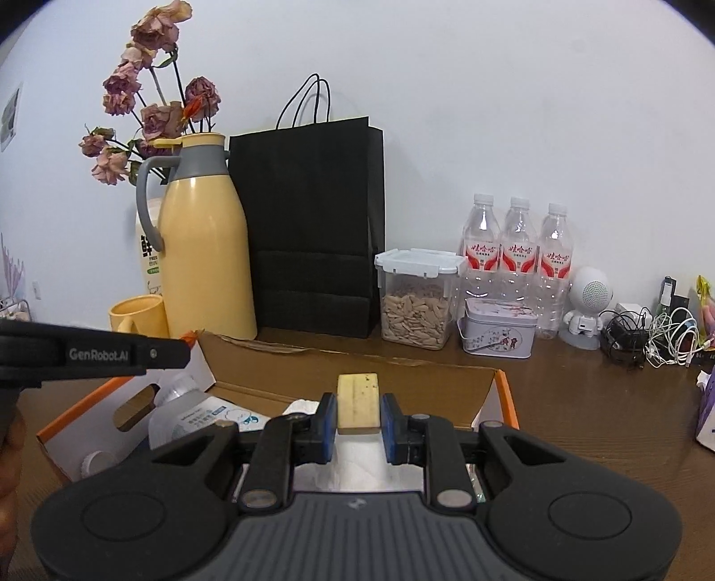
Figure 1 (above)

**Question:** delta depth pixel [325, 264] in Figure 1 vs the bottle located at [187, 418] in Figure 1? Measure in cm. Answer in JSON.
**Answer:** {"estimate_cm": 29.6}

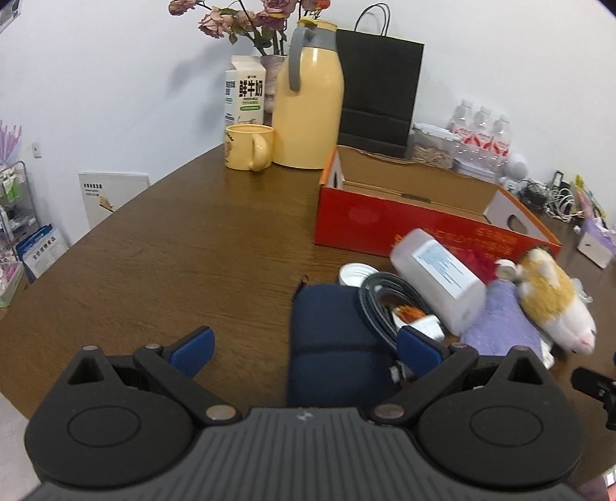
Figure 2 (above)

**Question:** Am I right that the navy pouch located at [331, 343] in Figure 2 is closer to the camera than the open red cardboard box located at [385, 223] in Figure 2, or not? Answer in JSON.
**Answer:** {"estimate": true}

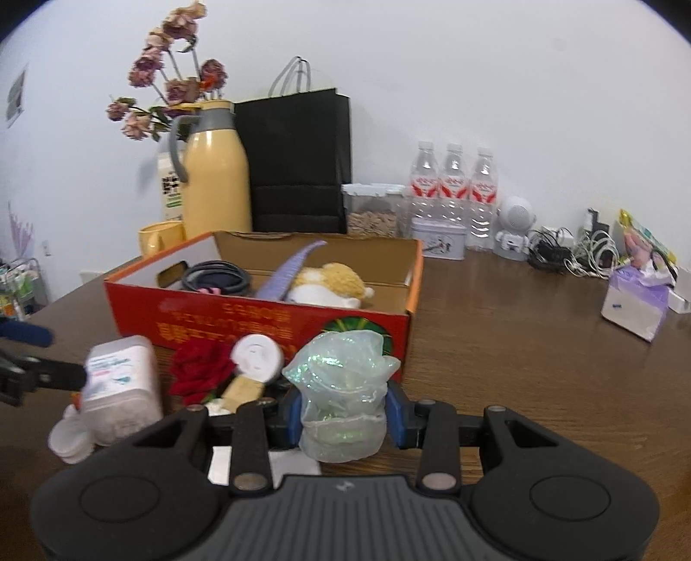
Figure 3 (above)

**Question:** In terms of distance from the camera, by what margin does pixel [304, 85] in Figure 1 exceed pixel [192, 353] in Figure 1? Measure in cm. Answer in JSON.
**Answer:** {"estimate_cm": 15.1}

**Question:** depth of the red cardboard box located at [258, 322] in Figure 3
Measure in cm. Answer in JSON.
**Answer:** {"estimate_cm": 24.4}

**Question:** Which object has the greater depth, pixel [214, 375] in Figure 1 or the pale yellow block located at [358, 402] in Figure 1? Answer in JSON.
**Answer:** {"estimate": "pixel [214, 375] in Figure 1"}

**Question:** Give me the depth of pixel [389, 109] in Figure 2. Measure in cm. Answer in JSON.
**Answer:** {"estimate_cm": 58.1}

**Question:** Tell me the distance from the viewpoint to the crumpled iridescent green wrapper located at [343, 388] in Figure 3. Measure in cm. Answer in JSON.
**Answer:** {"estimate_cm": 12.5}

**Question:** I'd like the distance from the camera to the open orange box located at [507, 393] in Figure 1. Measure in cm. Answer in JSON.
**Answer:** {"estimate_cm": 23.2}

